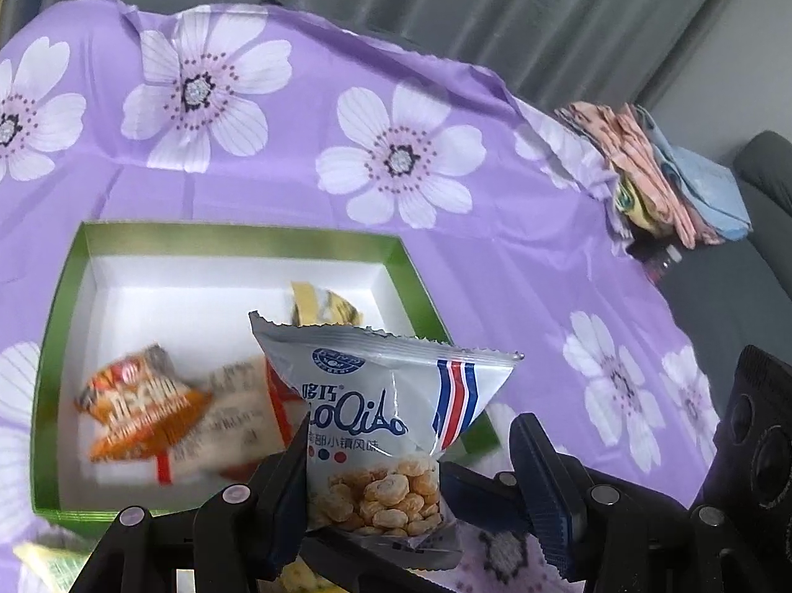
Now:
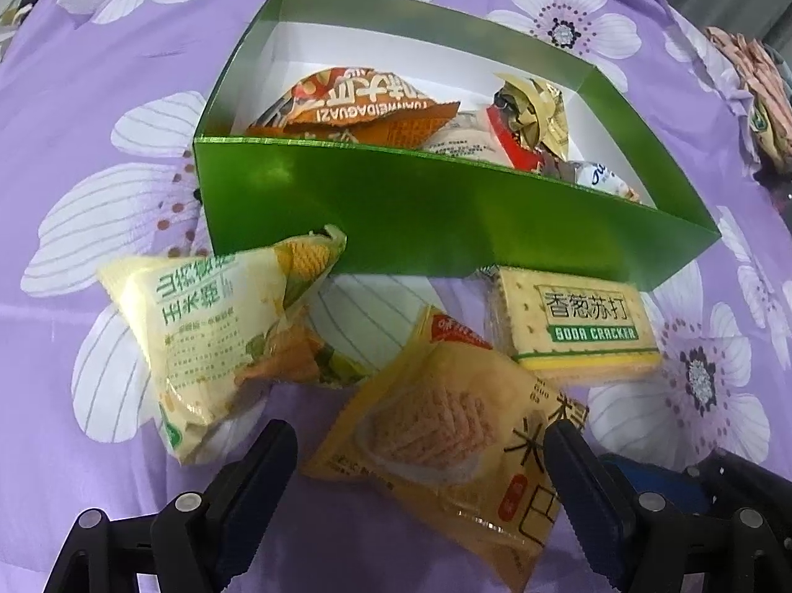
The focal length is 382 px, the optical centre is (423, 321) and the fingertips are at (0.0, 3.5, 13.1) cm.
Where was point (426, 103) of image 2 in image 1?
[186, 399]
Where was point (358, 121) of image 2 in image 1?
[138, 434]
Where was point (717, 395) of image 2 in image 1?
[530, 556]
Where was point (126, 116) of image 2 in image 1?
out of view
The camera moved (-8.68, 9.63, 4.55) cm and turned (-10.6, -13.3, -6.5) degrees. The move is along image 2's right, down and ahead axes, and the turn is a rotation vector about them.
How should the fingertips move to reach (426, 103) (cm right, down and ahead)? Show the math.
Match in image 1: (186, 399)
Lens distortion: too large to triangulate
Depth ≈ 15.2 cm
Right of the camera ≈ 0.1 cm
Down from the camera ≈ -9.8 cm
From the fingertips = (right, down, depth) − fingertips = (0.1, -9.8, 15.2) − (0.0, 3.5, 13.1) = (0.1, -13.3, 2.1) cm
Between the fingers? no
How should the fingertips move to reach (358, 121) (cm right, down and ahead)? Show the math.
Match in image 1: (138, 434)
Lens distortion: too large to triangulate
Depth ≈ 13.8 cm
Right of the camera ≈ -2.6 cm
Down from the camera ≈ -8.1 cm
From the fingertips = (right, down, depth) − fingertips = (-2.6, -8.1, 13.8) − (0.0, 3.5, 13.1) = (-2.6, -11.6, 0.7) cm
Between the fingers? no
